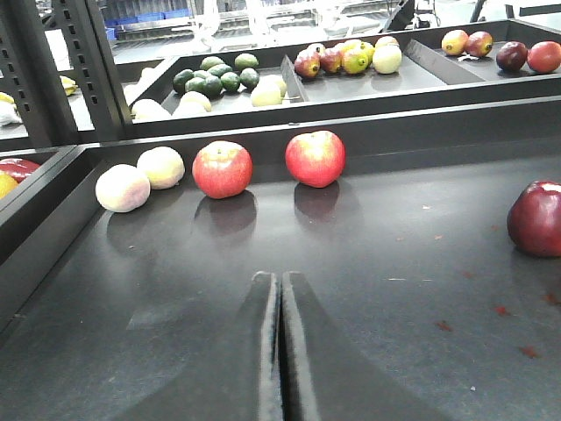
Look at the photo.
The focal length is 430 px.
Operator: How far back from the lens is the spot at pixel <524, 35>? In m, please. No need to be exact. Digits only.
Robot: 1.38
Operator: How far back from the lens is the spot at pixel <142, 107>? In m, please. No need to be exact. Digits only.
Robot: 0.98
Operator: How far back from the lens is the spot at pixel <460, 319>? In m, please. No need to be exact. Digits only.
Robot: 0.44
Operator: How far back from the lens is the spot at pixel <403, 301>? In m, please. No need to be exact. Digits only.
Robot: 0.47
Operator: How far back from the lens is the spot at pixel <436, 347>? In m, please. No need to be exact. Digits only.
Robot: 0.41
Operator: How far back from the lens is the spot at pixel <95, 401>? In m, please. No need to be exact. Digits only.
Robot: 0.40
